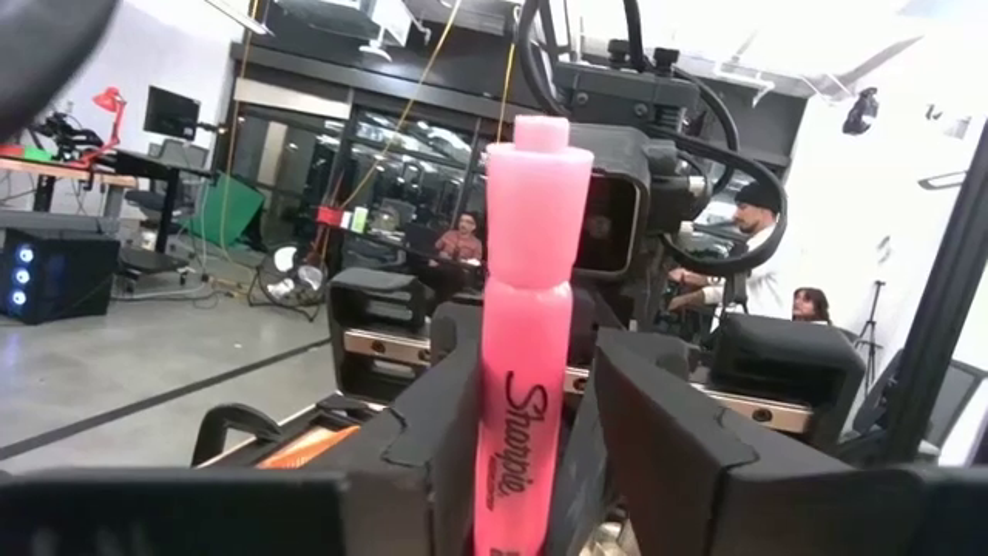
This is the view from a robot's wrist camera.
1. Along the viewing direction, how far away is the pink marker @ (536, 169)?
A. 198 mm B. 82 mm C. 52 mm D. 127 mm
B
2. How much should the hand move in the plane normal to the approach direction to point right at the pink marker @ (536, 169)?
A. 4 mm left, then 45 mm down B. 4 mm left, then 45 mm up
B
